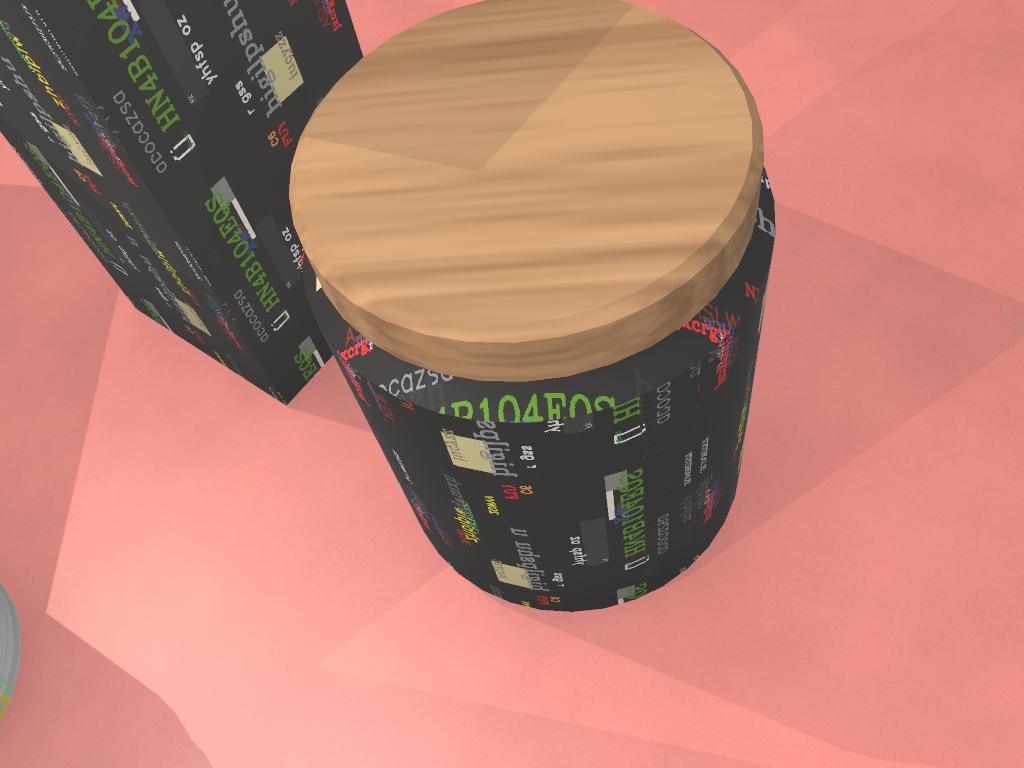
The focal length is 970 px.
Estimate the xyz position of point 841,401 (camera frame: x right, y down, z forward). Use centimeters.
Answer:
(9.0, 0.5, 26.4)

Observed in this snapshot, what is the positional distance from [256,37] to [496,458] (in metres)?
0.114

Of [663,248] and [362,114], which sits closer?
[663,248]

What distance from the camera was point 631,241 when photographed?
150 millimetres

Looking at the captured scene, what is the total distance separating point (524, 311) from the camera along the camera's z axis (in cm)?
14.6

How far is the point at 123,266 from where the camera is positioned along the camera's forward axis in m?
0.280

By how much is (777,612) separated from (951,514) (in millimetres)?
52

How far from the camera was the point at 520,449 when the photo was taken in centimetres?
16.7

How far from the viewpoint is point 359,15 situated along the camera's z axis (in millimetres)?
383

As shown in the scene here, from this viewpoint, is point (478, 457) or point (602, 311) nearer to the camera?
point (602, 311)

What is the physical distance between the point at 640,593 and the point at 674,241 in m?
0.112

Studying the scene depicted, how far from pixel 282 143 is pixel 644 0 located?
0.188 metres

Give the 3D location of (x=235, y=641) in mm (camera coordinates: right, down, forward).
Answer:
(-72, 67, 250)

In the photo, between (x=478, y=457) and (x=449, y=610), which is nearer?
(x=478, y=457)

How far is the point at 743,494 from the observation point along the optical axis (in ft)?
0.832

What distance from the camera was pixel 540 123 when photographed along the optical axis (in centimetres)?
16.7

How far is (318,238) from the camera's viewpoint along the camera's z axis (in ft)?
0.522
